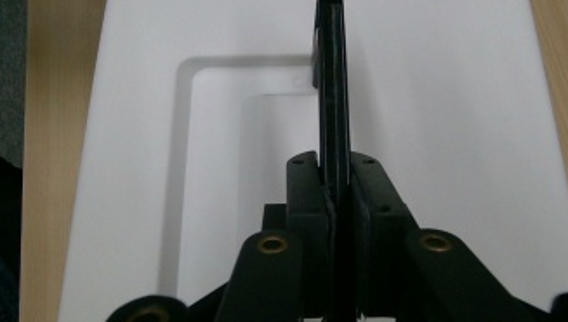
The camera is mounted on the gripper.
1. Who is nearer to the camera, the spot at (63, 53) or the spot at (52, 242)? Tell me briefly.
the spot at (52, 242)
2. Who is nearer to the camera, the spot at (541, 32) or the spot at (23, 291)? Tell me briefly.
the spot at (23, 291)
3. how far apart the spot at (23, 291) and the spot at (32, 150)
Tell me briefly.
124 millimetres
4. I want to know how far the spot at (37, 129) is from the camera. Tell me briefly.
Roughly 361 millimetres from the viewpoint.
5. Tell me the distance from the camera to the spot at (32, 150). Tell me briefly.
Its depth is about 355 millimetres.
